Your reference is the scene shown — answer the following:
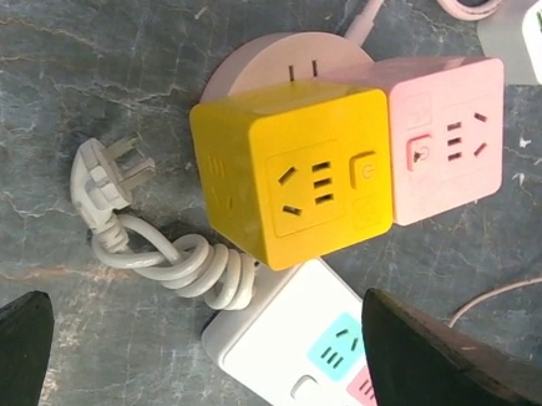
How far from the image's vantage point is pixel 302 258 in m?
0.208

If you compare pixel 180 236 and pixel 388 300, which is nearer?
pixel 388 300

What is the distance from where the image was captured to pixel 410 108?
0.216m

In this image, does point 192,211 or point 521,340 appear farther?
point 521,340

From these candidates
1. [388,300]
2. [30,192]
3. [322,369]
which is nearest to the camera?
[388,300]

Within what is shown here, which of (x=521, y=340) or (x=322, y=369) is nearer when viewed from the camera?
(x=322, y=369)

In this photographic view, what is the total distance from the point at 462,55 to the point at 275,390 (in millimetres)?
225

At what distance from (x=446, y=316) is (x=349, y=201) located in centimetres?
22.0

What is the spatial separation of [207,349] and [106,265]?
72mm

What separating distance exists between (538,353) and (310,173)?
0.353m

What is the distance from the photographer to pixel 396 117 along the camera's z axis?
0.701ft

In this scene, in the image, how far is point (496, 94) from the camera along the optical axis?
0.773ft

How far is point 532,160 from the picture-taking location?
0.393 meters

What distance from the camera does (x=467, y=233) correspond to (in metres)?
0.381

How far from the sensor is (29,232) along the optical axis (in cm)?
24.0

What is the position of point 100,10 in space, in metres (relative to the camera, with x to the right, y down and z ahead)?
(-0.075, -0.084, 0.234)

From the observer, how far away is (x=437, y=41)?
32.8 cm

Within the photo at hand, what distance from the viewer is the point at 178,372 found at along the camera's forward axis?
0.975 ft

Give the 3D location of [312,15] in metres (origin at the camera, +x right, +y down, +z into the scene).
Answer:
(0.020, -0.095, 0.285)

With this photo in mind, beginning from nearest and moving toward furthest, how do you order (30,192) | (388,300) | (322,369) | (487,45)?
(388,300), (30,192), (322,369), (487,45)

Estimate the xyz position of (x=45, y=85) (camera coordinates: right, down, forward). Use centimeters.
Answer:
(-9.9, -5.2, 22.9)

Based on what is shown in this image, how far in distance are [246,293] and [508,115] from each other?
21.9 cm
